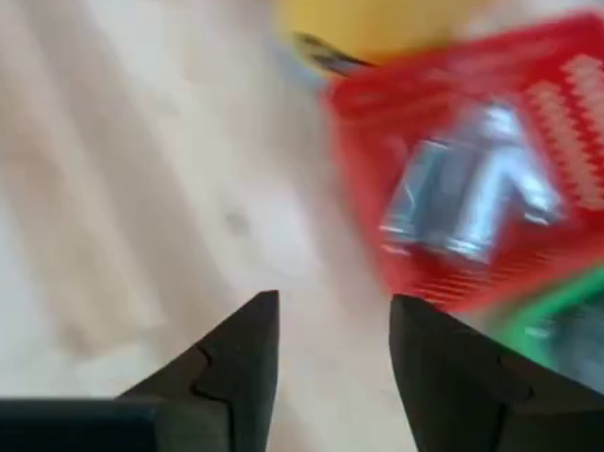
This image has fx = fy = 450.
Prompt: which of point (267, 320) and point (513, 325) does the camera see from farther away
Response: point (513, 325)

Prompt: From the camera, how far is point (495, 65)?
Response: 9.4 in

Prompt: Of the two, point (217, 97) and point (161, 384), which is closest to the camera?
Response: point (161, 384)

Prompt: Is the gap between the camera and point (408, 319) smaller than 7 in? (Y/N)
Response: Y

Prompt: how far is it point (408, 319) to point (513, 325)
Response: 4.9 in

